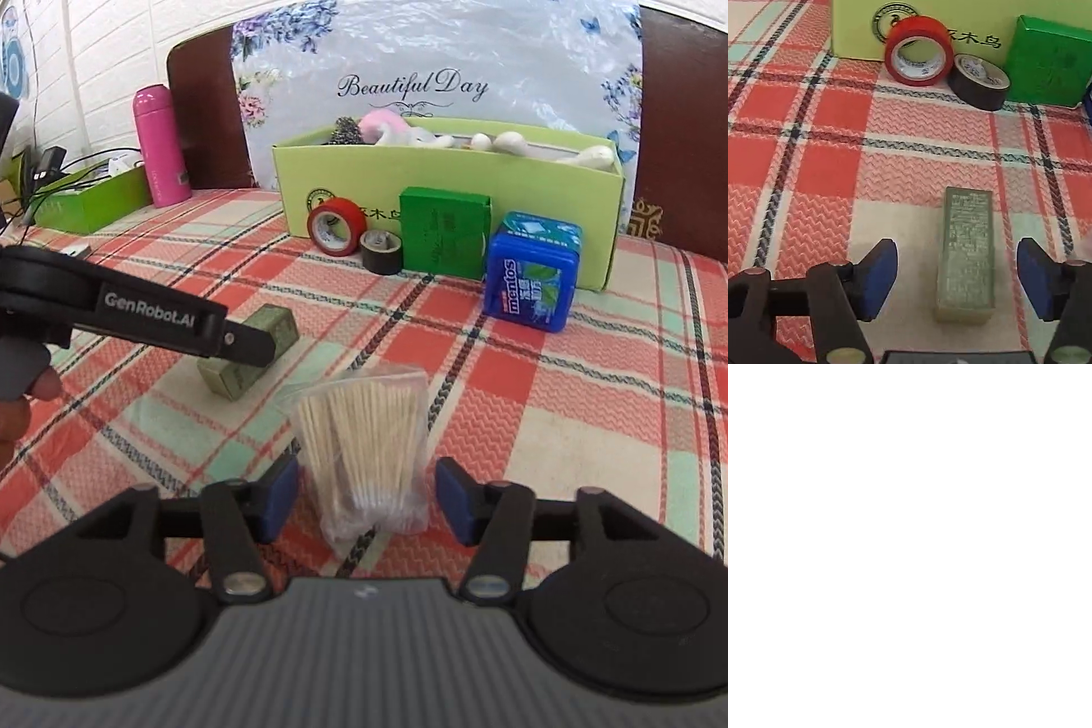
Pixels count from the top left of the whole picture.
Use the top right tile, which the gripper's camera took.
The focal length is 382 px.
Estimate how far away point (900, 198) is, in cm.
19.2
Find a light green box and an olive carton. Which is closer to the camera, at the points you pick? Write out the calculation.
Light green box: pixel (1004, 12), depth ≈ 23.8 cm
Olive carton: pixel (967, 253), depth ≈ 15.0 cm
Compare the depths: 15.0 < 23.8
Closer to the camera: olive carton
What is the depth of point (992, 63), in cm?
26.9
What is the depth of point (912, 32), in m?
0.228
